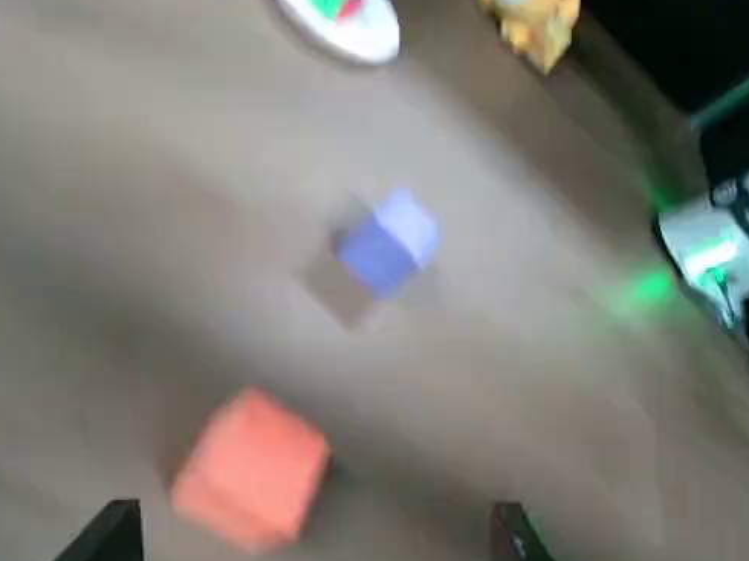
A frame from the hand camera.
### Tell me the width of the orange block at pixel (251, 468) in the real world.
Probably around 77mm.

